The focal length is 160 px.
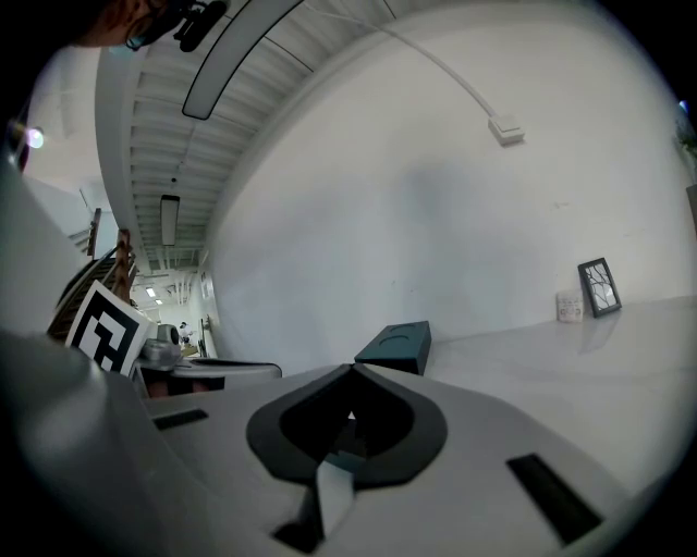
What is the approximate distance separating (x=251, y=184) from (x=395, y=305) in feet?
4.57

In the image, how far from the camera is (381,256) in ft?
1.84

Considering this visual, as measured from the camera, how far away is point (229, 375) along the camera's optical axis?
0.11 meters

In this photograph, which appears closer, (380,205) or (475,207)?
(475,207)

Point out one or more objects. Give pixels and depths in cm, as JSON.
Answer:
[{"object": "box", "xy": [398, 347], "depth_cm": 36.7}]

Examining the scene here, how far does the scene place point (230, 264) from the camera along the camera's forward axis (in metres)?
1.39

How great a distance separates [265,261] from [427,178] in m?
0.99

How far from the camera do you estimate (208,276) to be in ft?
6.64

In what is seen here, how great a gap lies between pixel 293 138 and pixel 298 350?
1.26 metres

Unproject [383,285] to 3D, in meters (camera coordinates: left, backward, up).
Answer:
(-0.117, -0.567, -0.015)

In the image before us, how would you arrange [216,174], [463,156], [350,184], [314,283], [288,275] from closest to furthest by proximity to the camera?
[463,156], [350,184], [314,283], [288,275], [216,174]

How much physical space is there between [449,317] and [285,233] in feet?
2.79

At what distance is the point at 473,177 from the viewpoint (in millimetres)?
371

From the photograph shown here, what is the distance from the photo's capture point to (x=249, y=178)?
1.10 m

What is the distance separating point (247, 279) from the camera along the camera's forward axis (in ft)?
3.83

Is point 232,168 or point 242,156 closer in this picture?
point 242,156

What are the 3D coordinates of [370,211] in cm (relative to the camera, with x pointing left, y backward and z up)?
(-7.4, -56.6, 25.3)

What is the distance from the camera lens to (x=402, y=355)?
324 millimetres
